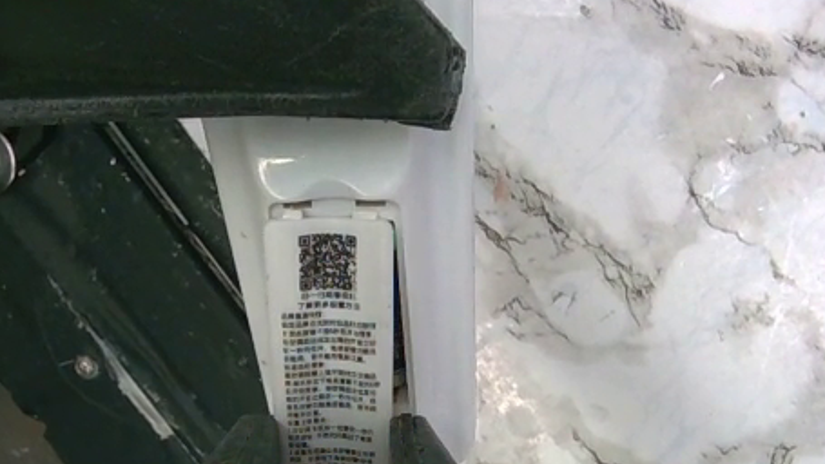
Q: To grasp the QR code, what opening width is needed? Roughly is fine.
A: 1 centimeter
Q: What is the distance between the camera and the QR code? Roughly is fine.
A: 13 centimeters
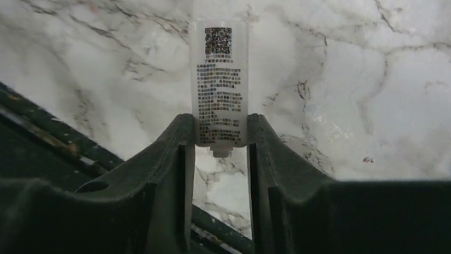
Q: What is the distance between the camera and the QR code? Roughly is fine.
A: 13 centimeters
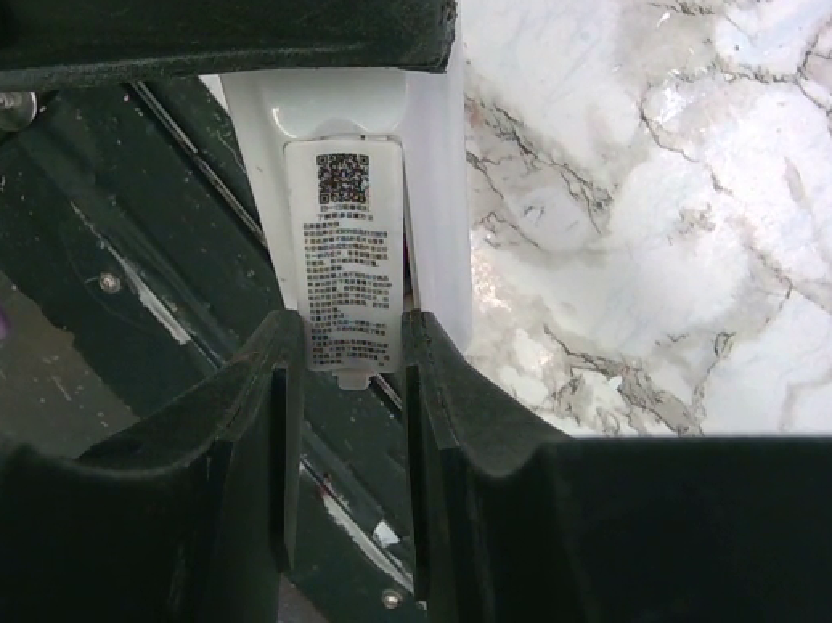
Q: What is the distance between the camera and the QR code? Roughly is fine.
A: 13 centimeters
